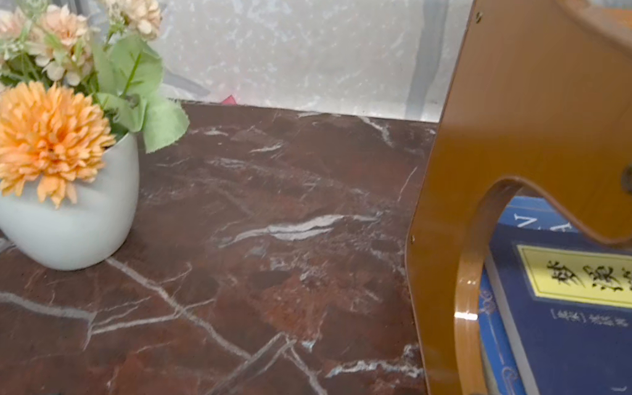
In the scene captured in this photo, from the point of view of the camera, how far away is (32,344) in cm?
21.7

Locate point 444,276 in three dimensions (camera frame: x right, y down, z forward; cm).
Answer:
(6.3, 3.7, 21.9)

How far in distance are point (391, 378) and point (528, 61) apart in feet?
0.520

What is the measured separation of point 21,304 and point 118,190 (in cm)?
8.9

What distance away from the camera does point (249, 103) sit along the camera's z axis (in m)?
0.493

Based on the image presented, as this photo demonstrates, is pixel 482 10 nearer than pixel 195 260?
Yes

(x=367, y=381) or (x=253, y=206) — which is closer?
(x=367, y=381)

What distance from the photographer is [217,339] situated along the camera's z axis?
0.234 meters

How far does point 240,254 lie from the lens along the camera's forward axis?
11.27 inches

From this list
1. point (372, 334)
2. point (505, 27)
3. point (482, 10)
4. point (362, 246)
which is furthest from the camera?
point (362, 246)

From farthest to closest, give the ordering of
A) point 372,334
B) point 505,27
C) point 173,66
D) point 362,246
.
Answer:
point 173,66
point 362,246
point 372,334
point 505,27

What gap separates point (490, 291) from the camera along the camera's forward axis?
21.3cm

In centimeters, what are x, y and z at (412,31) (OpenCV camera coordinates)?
(9.9, -16.5, 44.8)

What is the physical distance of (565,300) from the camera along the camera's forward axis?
0.215 metres

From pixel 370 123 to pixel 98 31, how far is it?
291 millimetres

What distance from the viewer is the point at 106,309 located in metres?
0.239

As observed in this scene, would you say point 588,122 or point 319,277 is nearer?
point 588,122

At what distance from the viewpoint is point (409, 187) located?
1.209 feet

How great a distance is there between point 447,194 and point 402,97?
0.285m

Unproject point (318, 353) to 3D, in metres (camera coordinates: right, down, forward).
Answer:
(0.000, 0.081, 0.237)

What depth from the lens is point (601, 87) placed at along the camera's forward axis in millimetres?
115

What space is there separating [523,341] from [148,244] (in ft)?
0.750

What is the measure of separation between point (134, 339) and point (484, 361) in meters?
0.179
